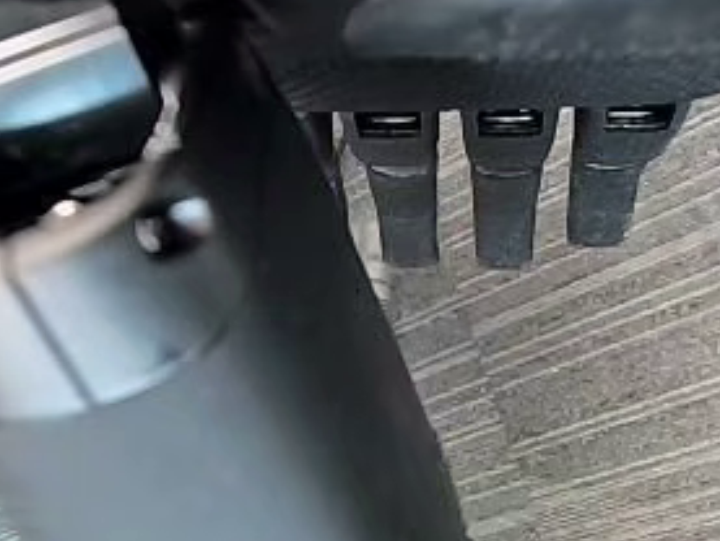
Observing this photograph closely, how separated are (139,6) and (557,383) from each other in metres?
0.619

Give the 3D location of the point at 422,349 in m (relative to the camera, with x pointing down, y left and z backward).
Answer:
(0.072, -0.056, -0.713)

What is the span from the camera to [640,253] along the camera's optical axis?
605 millimetres

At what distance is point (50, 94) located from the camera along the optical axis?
2.09 inches

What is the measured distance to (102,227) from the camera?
1.78 inches

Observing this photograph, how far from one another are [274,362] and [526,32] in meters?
0.032

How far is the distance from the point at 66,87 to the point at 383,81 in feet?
0.175

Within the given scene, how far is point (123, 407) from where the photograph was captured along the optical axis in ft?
0.156

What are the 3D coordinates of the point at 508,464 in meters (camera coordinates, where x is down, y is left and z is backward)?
(0.167, -0.126, -0.656)

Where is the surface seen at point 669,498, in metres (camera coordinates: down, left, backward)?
(0.177, -0.240, -0.578)

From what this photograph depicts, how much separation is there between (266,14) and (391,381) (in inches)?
1.20

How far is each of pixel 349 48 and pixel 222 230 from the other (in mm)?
29

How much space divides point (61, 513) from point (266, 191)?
2.5cm

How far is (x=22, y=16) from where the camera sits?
0.174ft

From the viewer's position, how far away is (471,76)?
10.3cm

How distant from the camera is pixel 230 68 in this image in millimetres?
57

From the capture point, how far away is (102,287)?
0.046 metres

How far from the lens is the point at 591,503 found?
612 mm
